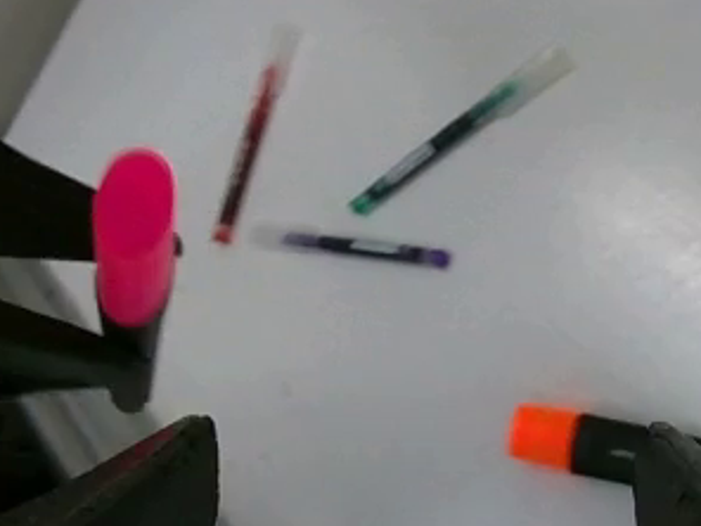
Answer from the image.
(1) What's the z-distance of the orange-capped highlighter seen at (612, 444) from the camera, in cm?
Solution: Approx. 38.3 cm.
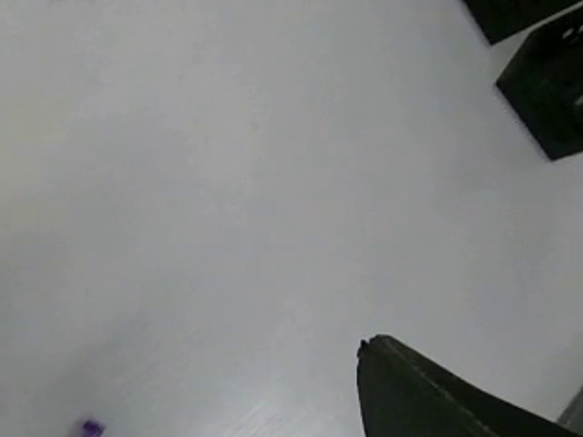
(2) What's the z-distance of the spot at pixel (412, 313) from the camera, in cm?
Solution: Approx. 45.4 cm.
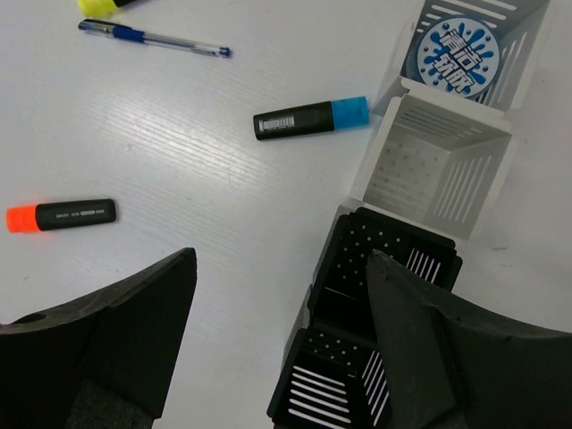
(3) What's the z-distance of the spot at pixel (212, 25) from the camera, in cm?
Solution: Approx. 33.3 cm.
